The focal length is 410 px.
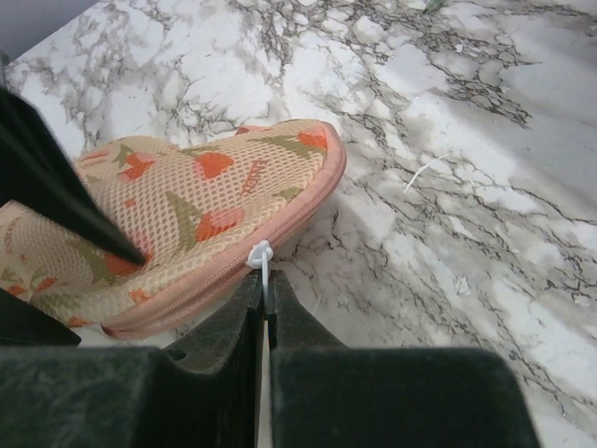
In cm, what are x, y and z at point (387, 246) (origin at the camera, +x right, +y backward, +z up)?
(5.5, -25.3, -1.4)

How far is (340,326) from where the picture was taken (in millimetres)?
238

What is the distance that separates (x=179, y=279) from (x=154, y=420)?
0.122 metres

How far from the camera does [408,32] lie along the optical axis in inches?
13.30

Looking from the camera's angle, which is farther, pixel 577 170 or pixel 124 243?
pixel 577 170

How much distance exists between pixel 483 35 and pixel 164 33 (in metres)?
0.342

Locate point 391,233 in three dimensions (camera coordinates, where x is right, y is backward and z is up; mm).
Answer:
(58, -256, -6)

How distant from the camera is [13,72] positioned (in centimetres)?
54.4

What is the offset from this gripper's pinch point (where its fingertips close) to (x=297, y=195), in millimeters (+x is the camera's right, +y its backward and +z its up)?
(11, -5, 30)

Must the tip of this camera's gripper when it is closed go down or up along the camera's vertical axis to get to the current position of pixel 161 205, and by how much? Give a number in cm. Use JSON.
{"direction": "up", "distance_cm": 2.7}

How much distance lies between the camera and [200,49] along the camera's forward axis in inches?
16.69

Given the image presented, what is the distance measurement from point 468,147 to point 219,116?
8.27 inches

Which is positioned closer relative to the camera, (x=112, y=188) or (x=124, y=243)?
(x=124, y=243)

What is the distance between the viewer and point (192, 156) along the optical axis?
0.606 ft

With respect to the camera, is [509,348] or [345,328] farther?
[345,328]

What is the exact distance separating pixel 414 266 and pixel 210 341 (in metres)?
0.183

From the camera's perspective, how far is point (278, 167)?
6.58 inches

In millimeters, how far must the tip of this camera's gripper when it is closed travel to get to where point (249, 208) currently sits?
27

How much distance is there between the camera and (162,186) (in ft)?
0.574

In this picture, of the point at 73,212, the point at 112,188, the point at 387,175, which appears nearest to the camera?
the point at 73,212

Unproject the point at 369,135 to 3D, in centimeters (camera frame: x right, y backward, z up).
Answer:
(5.2, -29.9, 6.5)

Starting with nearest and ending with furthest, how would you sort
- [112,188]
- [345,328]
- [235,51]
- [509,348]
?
[112,188] < [509,348] < [345,328] < [235,51]

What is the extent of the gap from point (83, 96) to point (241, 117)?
8.95 inches

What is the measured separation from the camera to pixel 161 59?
438 mm

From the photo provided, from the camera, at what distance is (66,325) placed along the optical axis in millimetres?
161

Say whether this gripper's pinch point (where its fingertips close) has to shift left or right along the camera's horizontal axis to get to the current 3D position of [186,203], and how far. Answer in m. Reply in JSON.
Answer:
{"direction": "left", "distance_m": 0.035}

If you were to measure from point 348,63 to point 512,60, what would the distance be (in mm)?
123
